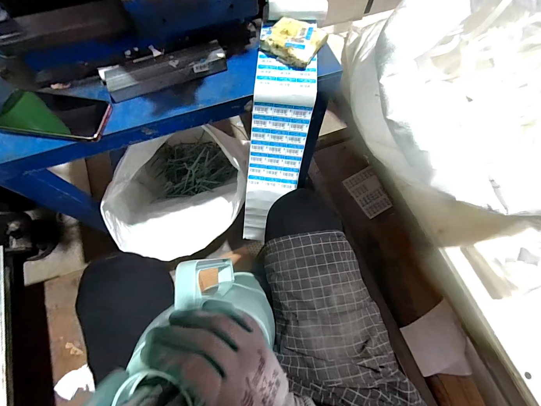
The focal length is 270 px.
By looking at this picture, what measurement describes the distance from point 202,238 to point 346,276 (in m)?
0.47

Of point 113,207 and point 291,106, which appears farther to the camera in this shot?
point 113,207

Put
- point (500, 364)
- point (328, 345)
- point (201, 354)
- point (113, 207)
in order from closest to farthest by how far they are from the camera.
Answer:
point (201, 354) < point (328, 345) < point (500, 364) < point (113, 207)

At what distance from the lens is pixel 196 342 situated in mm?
229

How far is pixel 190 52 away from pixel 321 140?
68.7 centimetres

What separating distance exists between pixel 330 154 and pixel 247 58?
30.51 inches

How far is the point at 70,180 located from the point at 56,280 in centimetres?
43.9

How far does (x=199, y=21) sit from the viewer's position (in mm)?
444

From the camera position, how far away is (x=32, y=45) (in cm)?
43.4

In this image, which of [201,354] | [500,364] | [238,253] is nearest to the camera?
[201,354]

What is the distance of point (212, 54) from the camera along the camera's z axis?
464 millimetres

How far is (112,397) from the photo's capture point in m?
0.22

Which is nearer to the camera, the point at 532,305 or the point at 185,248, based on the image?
the point at 532,305

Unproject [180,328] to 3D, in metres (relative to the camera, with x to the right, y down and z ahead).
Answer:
(-0.081, 0.113, 0.239)

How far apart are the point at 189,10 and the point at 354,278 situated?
498mm

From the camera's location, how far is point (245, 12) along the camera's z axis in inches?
18.08

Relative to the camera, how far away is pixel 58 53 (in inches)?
17.93

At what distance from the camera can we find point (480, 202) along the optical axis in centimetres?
31.3

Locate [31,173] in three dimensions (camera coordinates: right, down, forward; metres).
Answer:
(-0.416, -0.051, 0.463)

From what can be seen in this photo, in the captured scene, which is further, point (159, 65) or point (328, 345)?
point (159, 65)

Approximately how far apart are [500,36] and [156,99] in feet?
1.70

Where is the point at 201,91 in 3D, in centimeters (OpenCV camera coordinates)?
(-12.1, -19.8, 47.1)

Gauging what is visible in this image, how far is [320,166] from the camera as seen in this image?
3.875 ft
